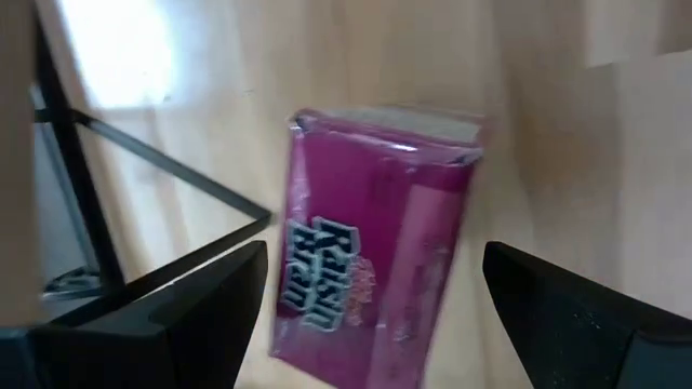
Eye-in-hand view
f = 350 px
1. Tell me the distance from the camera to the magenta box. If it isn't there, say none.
7.7 cm
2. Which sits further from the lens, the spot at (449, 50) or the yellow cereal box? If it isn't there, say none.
none
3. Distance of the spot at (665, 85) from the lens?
14.6 cm
